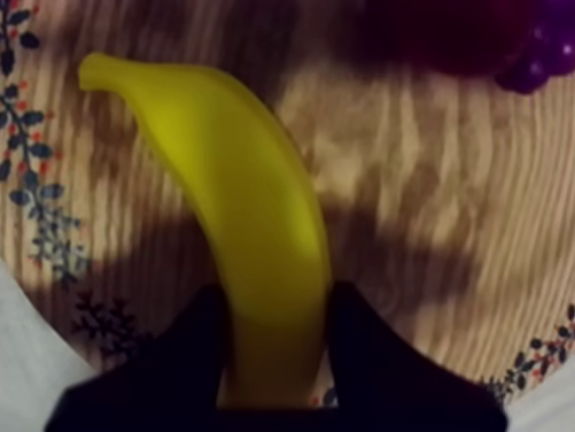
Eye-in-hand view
What's the as-the-crow-flies distance from the yellow banana near x=241, y=218 to the round wooden board near x=436, y=230? Round it.

8 cm

How far from the camera would you say the point at x=483, y=271 is? Round it.

16 cm

Distance of the yellow banana near x=241, y=218 from the lens? Round it.

11 cm

Depth to the round wooden board near x=436, y=230, please. Round it.

15 cm

Can you tell me whether the point at x=17, y=214 or the point at x=464, y=341 is closer to the camera?

The point at x=17, y=214

